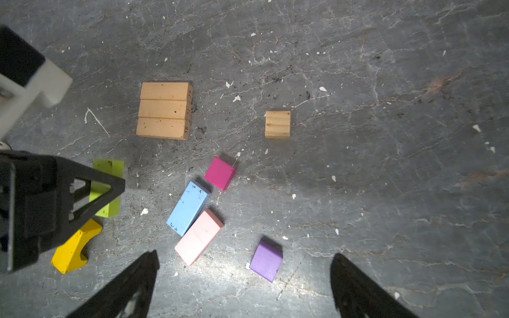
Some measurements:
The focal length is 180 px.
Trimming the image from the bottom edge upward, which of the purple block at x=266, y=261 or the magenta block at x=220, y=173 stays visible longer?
the magenta block
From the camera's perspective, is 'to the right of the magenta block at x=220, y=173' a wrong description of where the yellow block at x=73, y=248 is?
yes
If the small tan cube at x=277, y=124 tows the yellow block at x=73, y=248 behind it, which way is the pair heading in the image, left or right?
right
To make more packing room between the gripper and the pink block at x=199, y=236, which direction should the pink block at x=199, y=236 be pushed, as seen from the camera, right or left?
left
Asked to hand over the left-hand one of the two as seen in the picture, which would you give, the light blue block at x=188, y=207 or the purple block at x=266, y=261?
the light blue block
